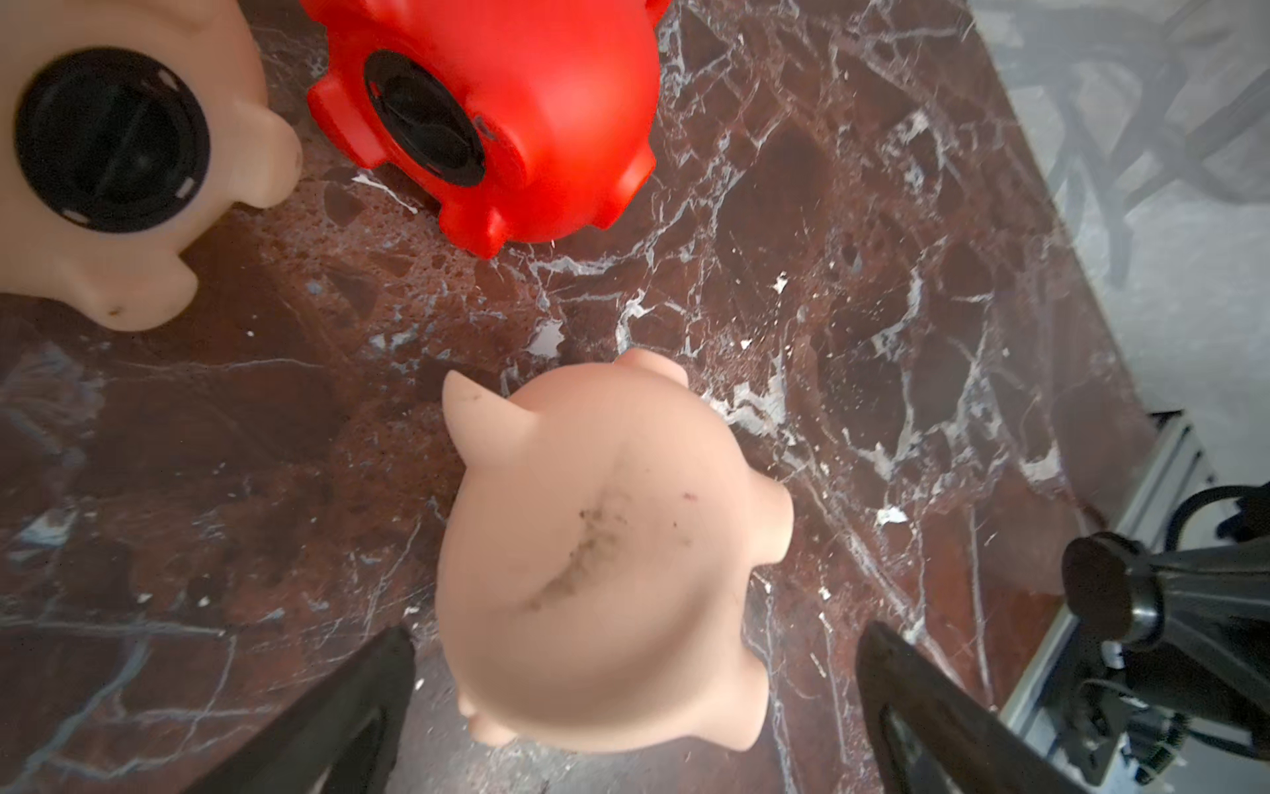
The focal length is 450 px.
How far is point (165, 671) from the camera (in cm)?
14.4
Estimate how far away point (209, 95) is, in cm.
12.6
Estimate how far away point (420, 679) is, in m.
0.172
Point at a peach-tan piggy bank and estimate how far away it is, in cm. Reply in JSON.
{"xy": [615, 517], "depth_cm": 11.7}
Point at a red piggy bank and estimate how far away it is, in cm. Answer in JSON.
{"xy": [500, 97], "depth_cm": 12.6}
